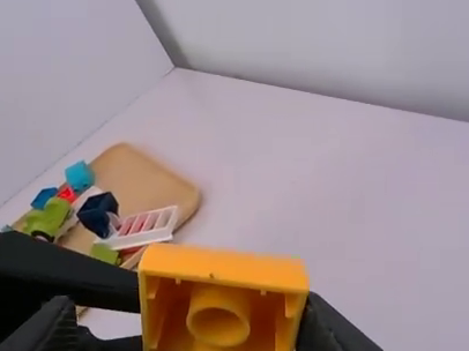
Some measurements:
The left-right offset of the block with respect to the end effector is 0.8 centimeters to the right.
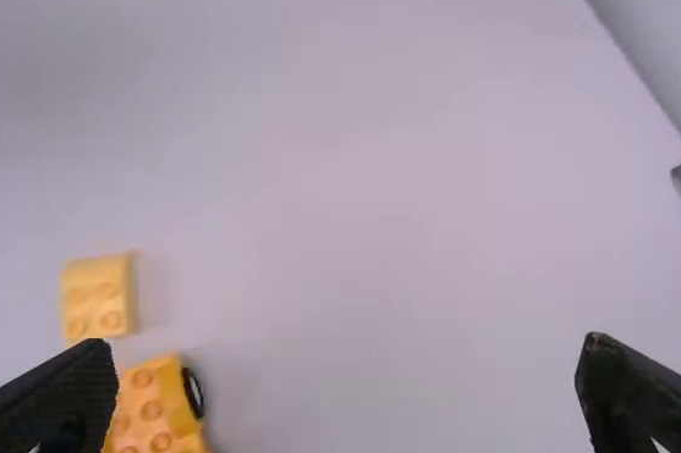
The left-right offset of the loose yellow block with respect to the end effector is 12.9 centimeters to the left.
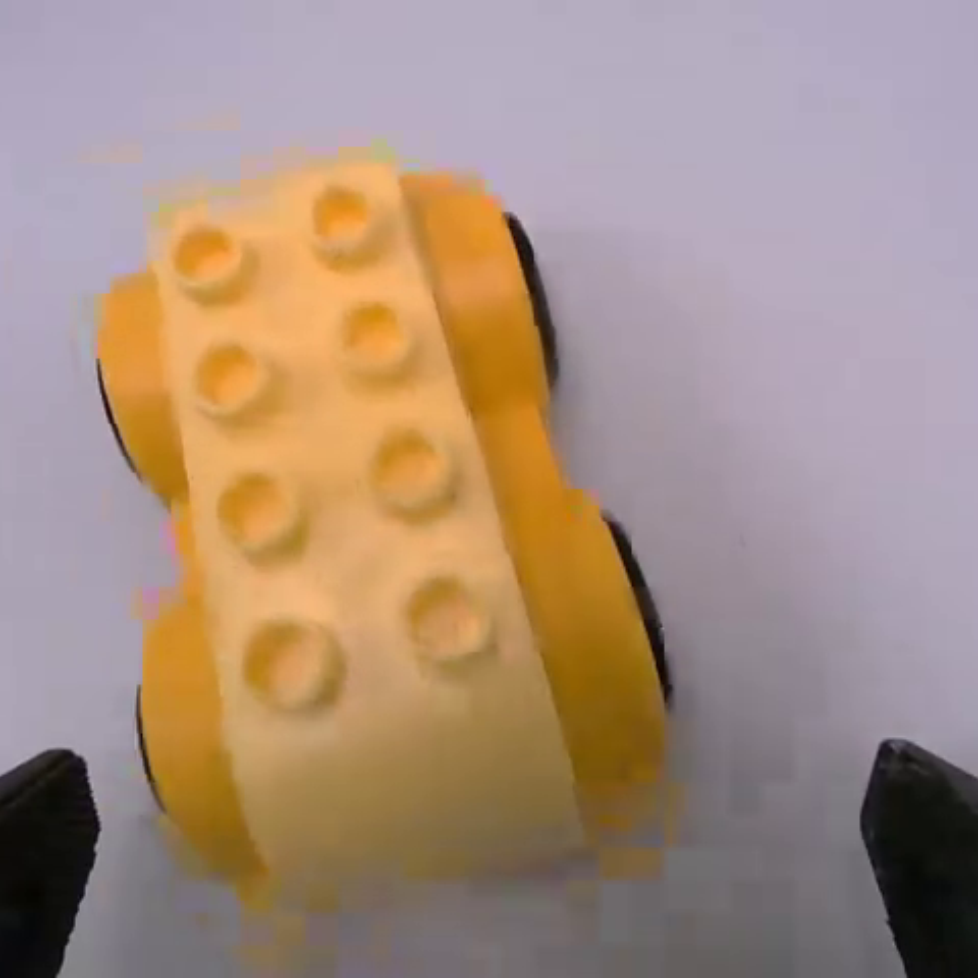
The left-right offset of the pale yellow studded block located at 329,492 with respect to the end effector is 1.6 centimeters to the left.
